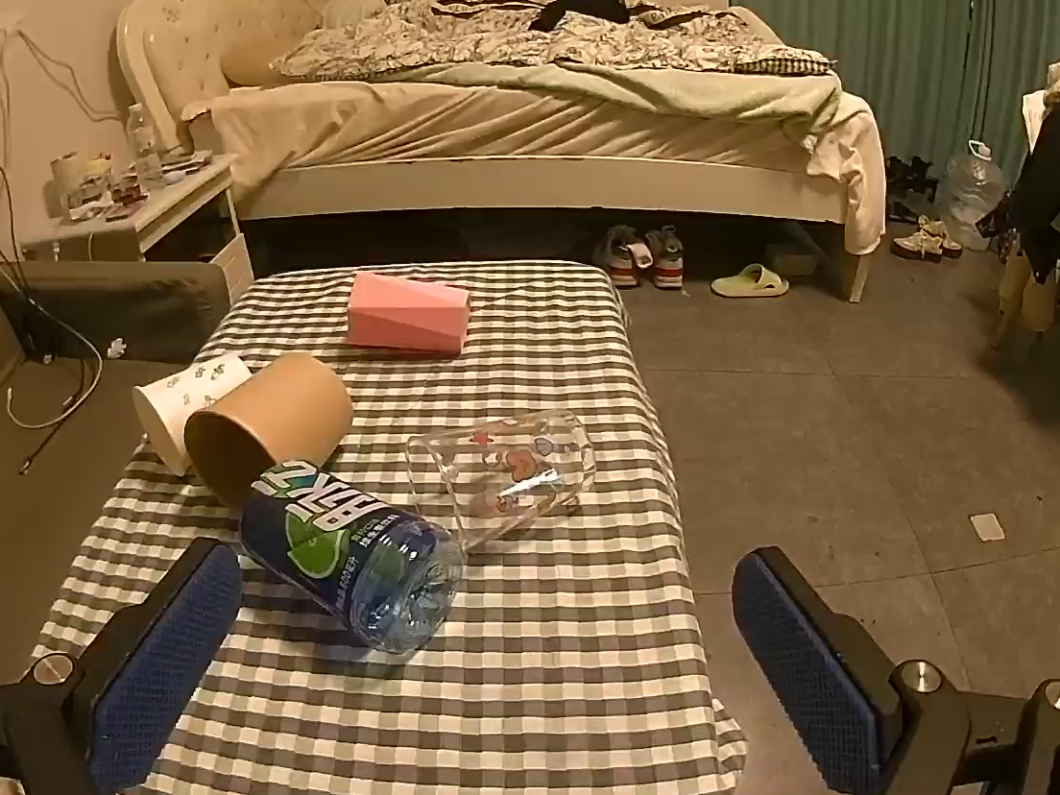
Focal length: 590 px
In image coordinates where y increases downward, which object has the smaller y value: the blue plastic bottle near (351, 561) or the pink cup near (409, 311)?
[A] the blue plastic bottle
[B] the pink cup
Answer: B
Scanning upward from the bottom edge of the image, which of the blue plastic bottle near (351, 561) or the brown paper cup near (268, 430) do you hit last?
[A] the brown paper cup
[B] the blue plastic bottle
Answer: A
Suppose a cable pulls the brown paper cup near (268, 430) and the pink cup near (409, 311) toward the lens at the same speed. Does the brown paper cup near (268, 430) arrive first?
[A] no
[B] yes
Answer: B
